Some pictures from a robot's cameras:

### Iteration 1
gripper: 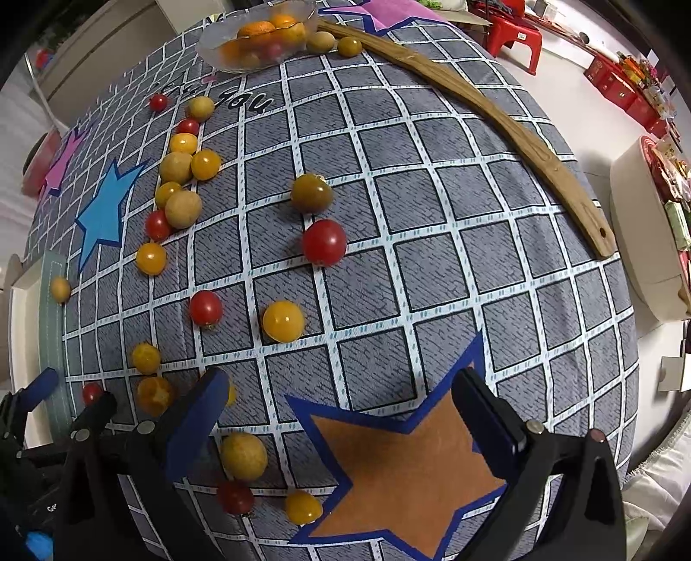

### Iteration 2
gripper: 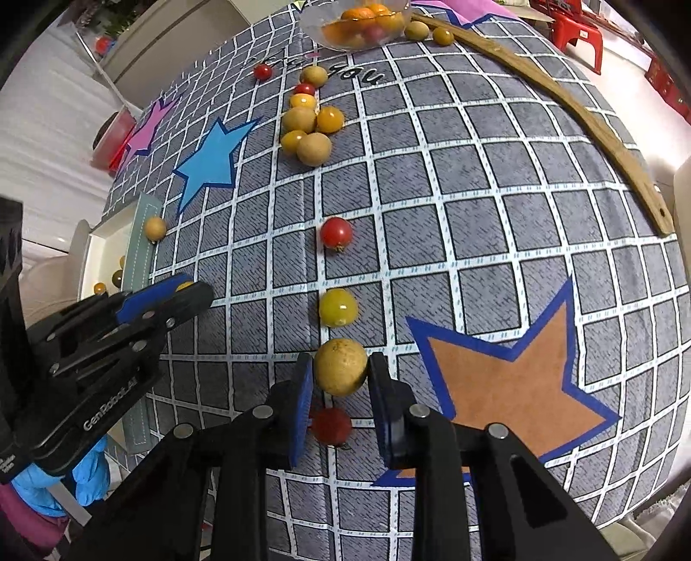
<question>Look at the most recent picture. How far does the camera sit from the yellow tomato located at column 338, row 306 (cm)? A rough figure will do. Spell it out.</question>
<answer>fourteen centimetres</answer>
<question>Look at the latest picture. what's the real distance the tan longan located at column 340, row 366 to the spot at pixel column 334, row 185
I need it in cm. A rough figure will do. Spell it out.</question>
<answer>twelve centimetres</answer>
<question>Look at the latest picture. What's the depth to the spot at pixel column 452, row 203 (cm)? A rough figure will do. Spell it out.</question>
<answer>fourteen centimetres</answer>
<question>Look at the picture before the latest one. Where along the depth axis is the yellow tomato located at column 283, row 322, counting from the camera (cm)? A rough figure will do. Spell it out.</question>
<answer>twelve centimetres</answer>
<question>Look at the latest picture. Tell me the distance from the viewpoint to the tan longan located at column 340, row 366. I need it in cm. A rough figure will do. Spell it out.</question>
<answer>eleven centimetres</answer>
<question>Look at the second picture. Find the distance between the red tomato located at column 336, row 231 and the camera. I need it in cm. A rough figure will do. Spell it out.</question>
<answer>fifteen centimetres</answer>
